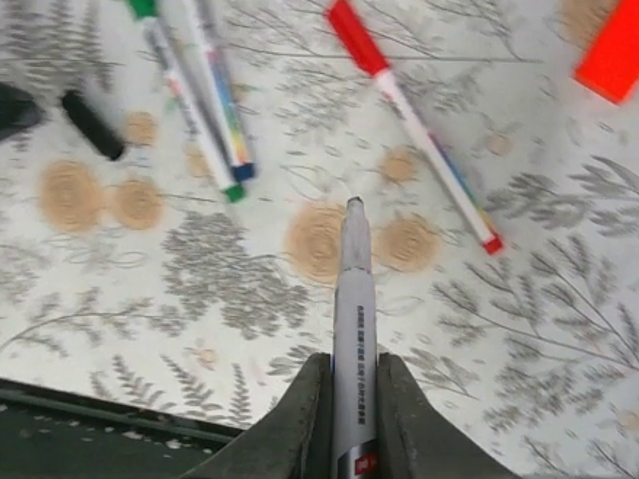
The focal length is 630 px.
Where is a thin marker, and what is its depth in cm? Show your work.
Pixel: (342, 16)
Opposite edges: (333, 4), (495, 253)
Apparent size = √((495 − 333)² + (253 − 4)²) = 297 px
Physical size ≈ 13.9 cm
Distance from the camera = focal length × physical size ÷ apparent size = 630 × 13.9 ÷ 297 = 29.5 cm
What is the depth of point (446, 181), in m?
0.30
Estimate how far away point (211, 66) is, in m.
0.31
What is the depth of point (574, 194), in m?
0.29
